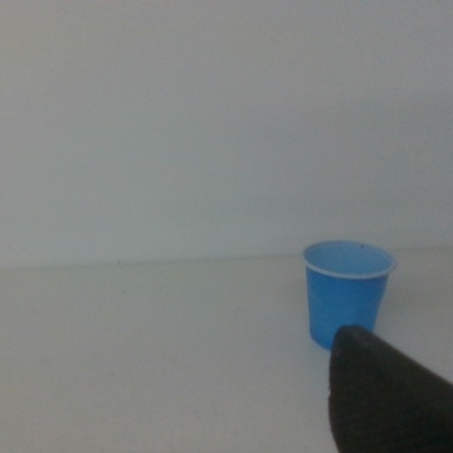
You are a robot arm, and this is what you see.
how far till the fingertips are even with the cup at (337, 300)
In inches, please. 11.5 inches
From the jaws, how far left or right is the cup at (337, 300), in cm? right by 15.2 centimeters
